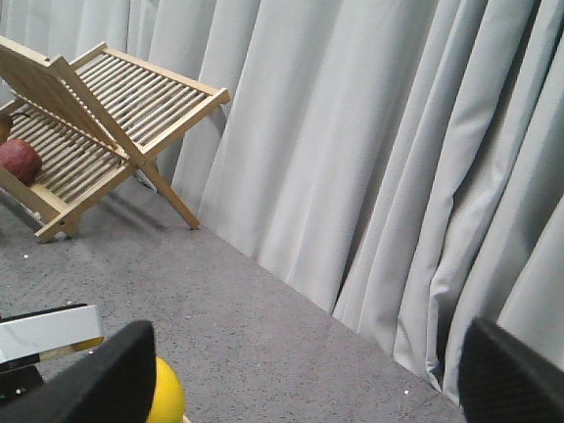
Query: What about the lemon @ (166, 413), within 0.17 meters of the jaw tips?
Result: Nope.
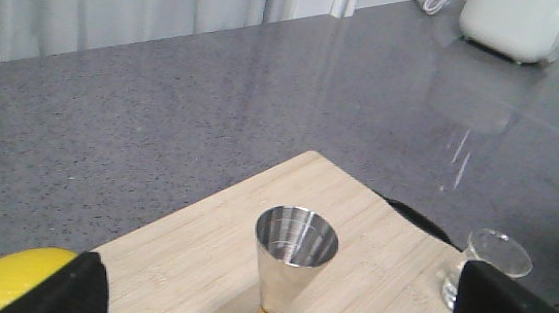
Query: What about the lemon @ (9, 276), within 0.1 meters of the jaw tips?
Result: Nope.
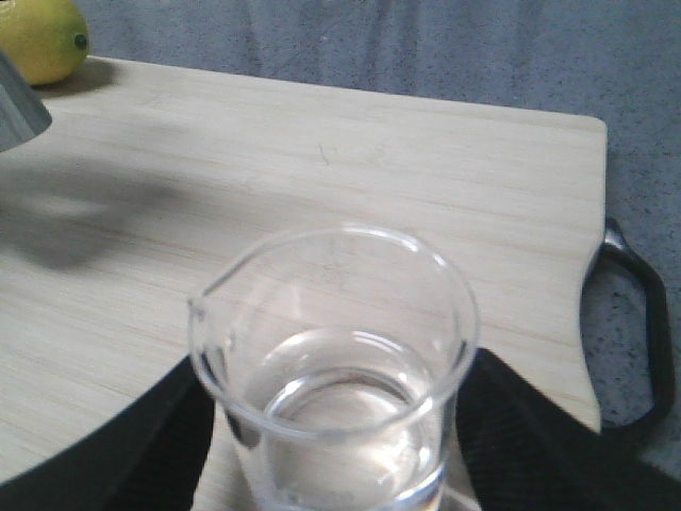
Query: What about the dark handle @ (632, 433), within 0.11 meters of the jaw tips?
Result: Yep.
